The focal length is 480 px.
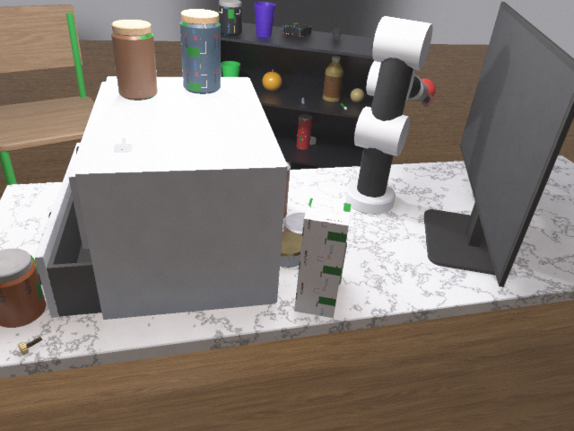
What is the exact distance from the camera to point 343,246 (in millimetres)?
777

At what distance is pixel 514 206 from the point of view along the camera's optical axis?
78.4 centimetres

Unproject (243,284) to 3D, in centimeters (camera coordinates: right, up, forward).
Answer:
(-7.6, -12.1, 84.4)

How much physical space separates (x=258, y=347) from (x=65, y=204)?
923mm

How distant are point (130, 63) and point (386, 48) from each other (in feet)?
1.70

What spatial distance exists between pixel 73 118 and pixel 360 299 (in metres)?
1.59

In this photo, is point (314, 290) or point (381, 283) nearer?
point (314, 290)

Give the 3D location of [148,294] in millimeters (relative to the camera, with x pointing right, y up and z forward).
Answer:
(-235, -133, 814)

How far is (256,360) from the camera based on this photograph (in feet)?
5.19

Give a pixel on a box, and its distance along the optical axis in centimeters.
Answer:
[321,256], 79.6 centimeters

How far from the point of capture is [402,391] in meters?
1.52

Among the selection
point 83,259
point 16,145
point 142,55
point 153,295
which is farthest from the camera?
point 16,145

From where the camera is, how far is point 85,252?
3.144ft

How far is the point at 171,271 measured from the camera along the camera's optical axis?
798mm

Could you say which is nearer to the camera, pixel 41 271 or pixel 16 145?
pixel 41 271

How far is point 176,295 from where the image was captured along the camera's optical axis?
82.8 centimetres

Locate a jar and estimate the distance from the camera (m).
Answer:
[201, 50], 0.925 m

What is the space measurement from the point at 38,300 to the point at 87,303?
78mm

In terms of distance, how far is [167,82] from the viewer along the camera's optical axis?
3.365ft

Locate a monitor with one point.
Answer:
(507, 148)
